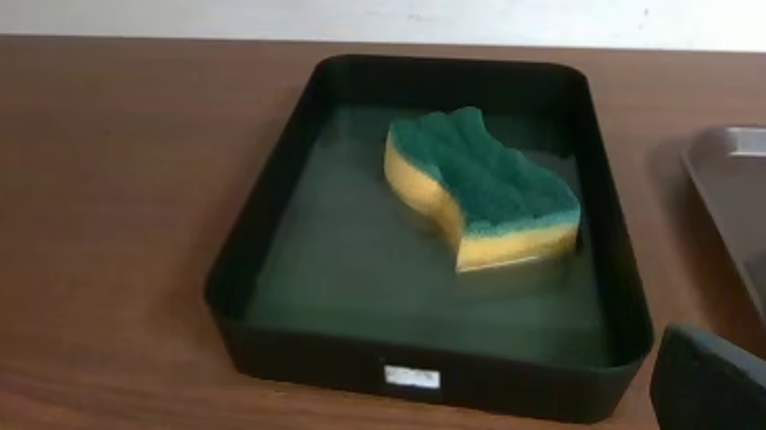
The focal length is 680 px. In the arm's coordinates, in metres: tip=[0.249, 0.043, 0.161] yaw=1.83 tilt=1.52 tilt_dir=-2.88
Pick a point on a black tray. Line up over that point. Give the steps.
Black tray: pixel (349, 312)
Going straight down, the gripper lands: below the image
Gap right in the image ≈ 0.004 m
Gap up in the image ≈ 0.177 m
Image right, in the arm's axes = (cos(yaw), sin(yaw)) = (cos(1.83), sin(1.83)) = (-0.256, 0.967)
Image up, in the arm's axes = (-sin(yaw), cos(yaw)) = (-0.967, -0.256)
Move = gap right × image right + gap up × image up = 0.004 × (-0.256, 0.967) + 0.177 × (-0.967, -0.256) = (-0.172, -0.041) m
New position = tip + move = (0.249, 0.043) + (-0.172, -0.041) = (0.077, 0.002) m
Length of the move = √((-0.172)² + (-0.041)²) = 0.177 m
Lined up before the move (within 0.02 m)? 0.177 ≥ 0.02, so no
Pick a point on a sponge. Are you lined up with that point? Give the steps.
Sponge: pixel (501, 205)
Going straight down, the gripper lands: below the image
Gap right in the image ≈ 0.085 m
Gap up in the image ≈ 0.220 m
Image right, in the arm's axes = (cos(yaw), sin(yaw)) = (cos(1.83), sin(1.83)) = (-0.256, 0.967)
Image up, in the arm's axes = (-sin(yaw), cos(yaw)) = (-0.967, -0.256)
Move = gap right × image right + gap up × image up = 0.085 × (-0.256, 0.967) + 0.220 × (-0.967, -0.256) = (-0.234, 0.026) m
New position = tip + move = (0.249, 0.043) + (-0.234, 0.026) = (0.015, 0.069) m
Length of the move = √((-0.234)² + 0.026²) = 0.235 m
Lined up (within 0.02 m)? 0.235 ≥ 0.02, so no
